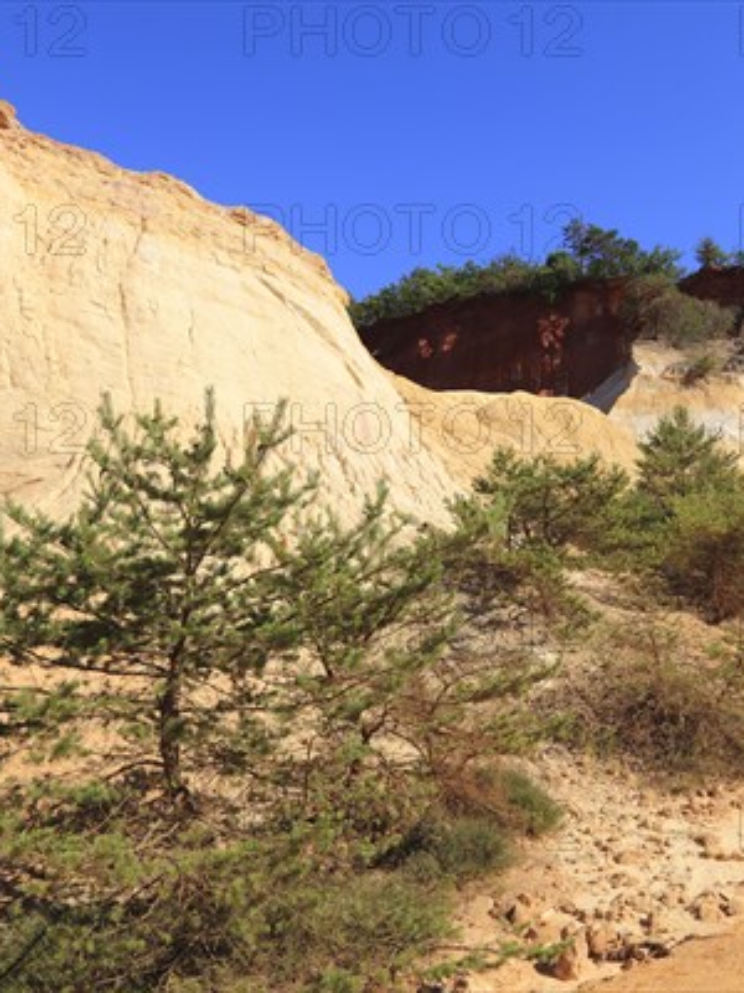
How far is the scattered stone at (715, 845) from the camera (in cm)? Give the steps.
Edge pixels: (696, 837), (737, 857)
Physical size ≈ 38.3 cm
Apparent size = √((737 − 696)² + (857 − 837)²) = 46 px
Focal length ≈ 970 px
Distance = focal length × physical size / apparent size = 970 × 38.3 / 46 = 807.6 cm
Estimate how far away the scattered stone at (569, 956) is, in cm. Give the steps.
Edge pixels: (582, 930), (559, 980)
Physical size ≈ 36.6 cm
Apparent size = √((582 − 559)² + (980 − 930)²) = 55 px
Distance = focal length × physical size / apparent size = 970 × 36.6 / 55 = 645.5 cm
